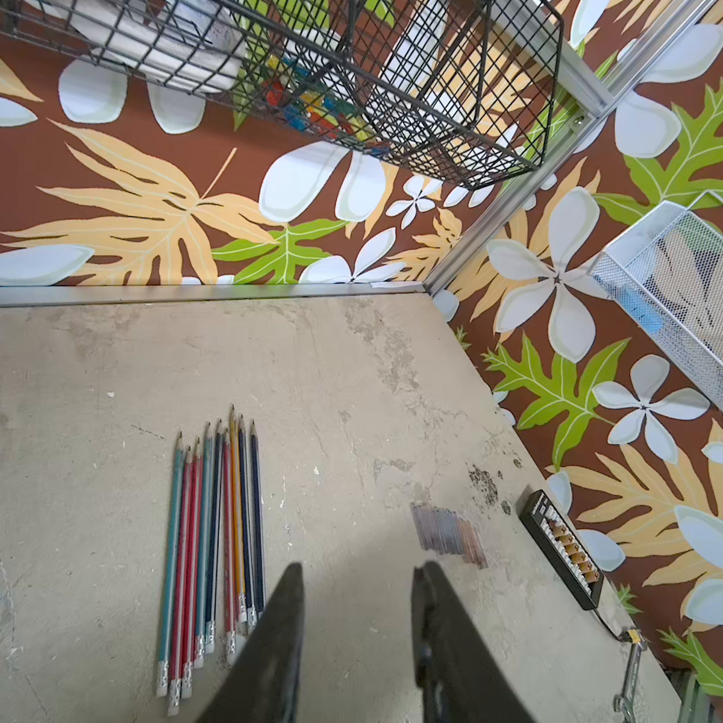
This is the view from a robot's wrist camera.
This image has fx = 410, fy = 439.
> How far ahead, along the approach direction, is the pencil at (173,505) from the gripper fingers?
194 mm along the approach axis.
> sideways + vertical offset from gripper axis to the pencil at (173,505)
The sideways and vertical offset from the gripper's axis to the pencil at (173,505) is 161 mm to the left and 174 mm down.
